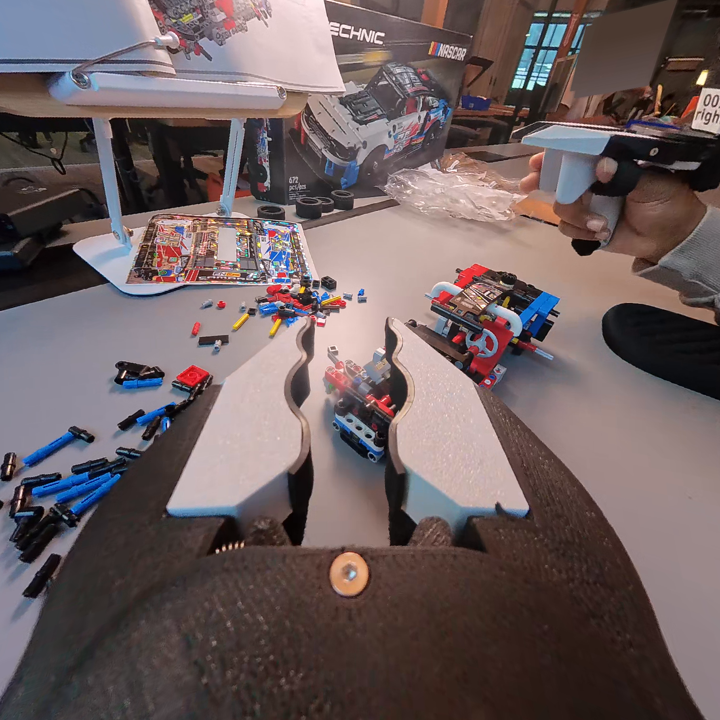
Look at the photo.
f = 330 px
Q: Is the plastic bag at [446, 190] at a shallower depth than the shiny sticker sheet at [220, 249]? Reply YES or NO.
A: NO
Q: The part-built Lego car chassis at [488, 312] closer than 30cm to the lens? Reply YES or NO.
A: YES
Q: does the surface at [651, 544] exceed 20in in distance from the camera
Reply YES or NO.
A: NO
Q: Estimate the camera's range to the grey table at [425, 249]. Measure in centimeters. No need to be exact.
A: 49cm
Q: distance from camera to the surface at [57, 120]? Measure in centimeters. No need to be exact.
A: 115cm
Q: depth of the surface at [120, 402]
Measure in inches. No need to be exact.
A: 9in
